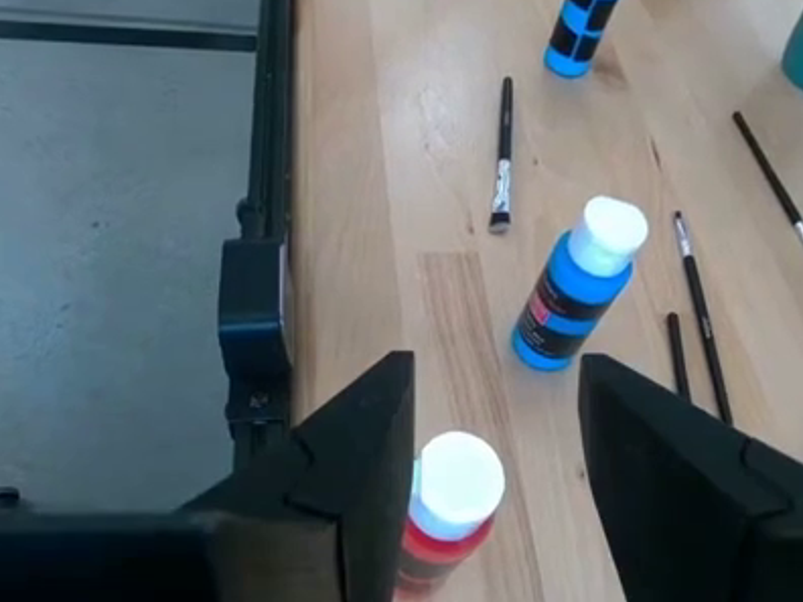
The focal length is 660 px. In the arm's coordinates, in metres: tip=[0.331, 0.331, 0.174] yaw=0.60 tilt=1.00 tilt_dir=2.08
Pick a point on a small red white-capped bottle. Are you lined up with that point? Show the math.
Small red white-capped bottle: pixel (445, 503)
Going straight down, the gripper lands at: (435, 538)
Error right in the picture ≈ 0.002 m
Error up in the picture ≈ 0.007 m
Picture right, in the arm's axes = (cos(yaw), sin(yaw)) = (cos(0.60), sin(0.60)) = (0.825, 0.565)
Picture up, in the arm's axes = (-sin(yaw), cos(yaw)) = (-0.565, 0.825)
Move = error right * picture right + error up * picture up = 0.002 * (0.825, 0.565) + 0.007 * (-0.565, 0.825) = (-0.002, 0.007) m
Goal = tip + move = (0.331, 0.331) + (-0.002, 0.007) = (0.329, 0.338) m
Distance to move = sqrt((-0.002)^2 + 0.007^2) = 0.007 m
Lined up (within 0.02 m)? 0.007 < 0.02, so yes
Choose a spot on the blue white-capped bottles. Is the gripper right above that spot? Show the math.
Blue white-capped bottles: pixel (570, 288)
Going straight down, the gripper lands at: (435, 538)
Error right in the picture ≈ 0.060 m
Error up in the picture ≈ 0.108 m
Picture right, in the arm's axes = (cos(yaw), sin(yaw)) = (cos(0.60), sin(0.60)) = (0.825, 0.565)
Picture up, in the arm's axes = (-sin(yaw), cos(yaw)) = (-0.565, 0.825)
Move = error right * picture right + error up * picture up = 0.060 * (0.825, 0.565) + 0.108 * (-0.565, 0.825) = (-0.012, 0.123) m
Goal = tip + move = (0.331, 0.331) + (-0.012, 0.123) = (0.319, 0.454) m
Distance to move = sqrt((-0.012)^2 + 0.123^2) = 0.124 m
Lined up (within 0.02 m)? 0.124 >= 0.02, so no
